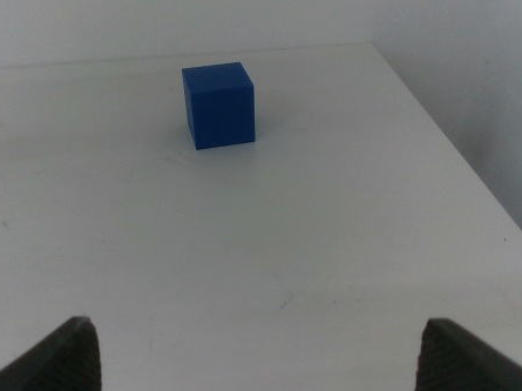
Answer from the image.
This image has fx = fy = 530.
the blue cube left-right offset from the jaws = 17 mm left
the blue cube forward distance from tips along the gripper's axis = 329 mm
